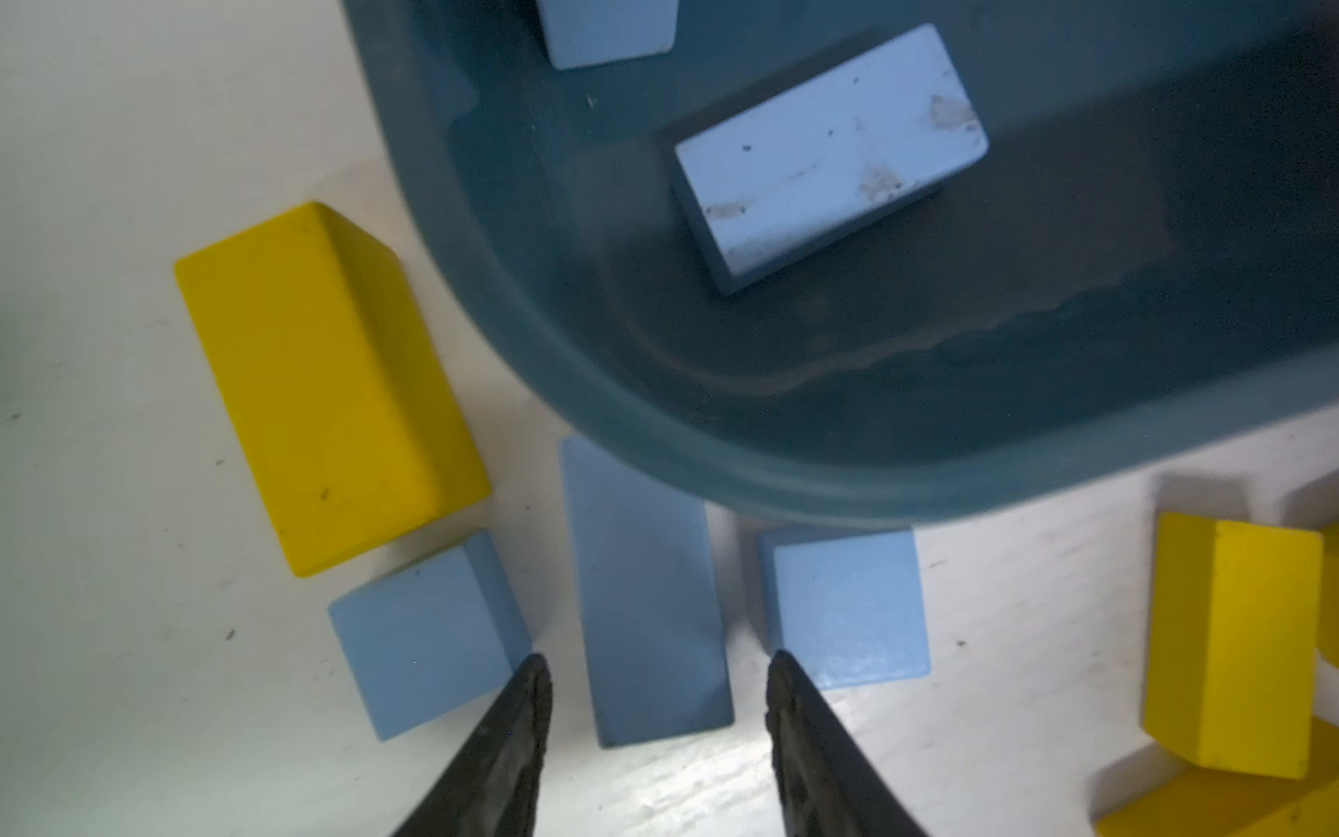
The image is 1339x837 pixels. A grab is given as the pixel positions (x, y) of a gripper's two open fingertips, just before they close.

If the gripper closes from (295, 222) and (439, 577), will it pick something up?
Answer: Yes

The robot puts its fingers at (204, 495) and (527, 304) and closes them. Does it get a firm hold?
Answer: No

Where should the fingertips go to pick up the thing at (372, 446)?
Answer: [[368, 190], [428, 591]]

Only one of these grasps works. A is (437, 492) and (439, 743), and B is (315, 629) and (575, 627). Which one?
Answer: B

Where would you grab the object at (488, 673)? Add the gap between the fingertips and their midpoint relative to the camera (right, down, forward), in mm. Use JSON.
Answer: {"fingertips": [[335, 669], [555, 570]], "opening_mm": 53, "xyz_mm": [-48, 44, 105]}

